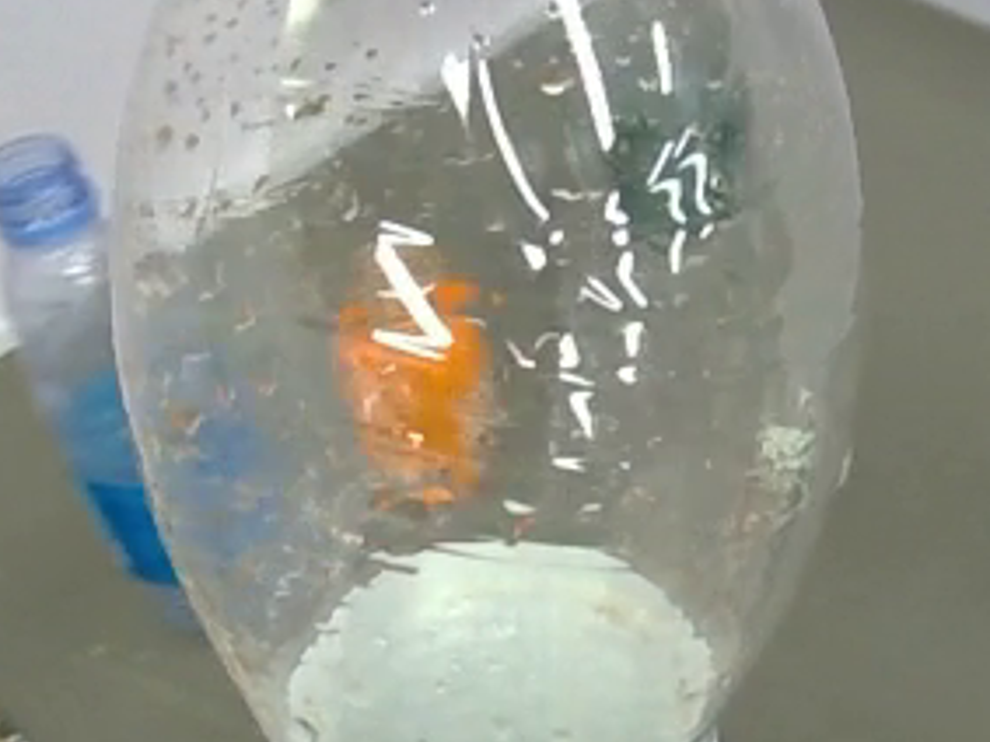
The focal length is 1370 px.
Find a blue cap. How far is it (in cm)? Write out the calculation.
Position in the image: (40, 197)
Edge pixels: (11, 140), (61, 240)
Apparent size = √((61 - 11)² + (240 - 140)²) = 112 px
Actual size ≈ 3.5 cm
Distance = focal length · actual size / apparent size = 1370 · 3.5 / 112 = 42.8 cm
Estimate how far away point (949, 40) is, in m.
0.768
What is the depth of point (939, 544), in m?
0.559
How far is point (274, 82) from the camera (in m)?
0.097
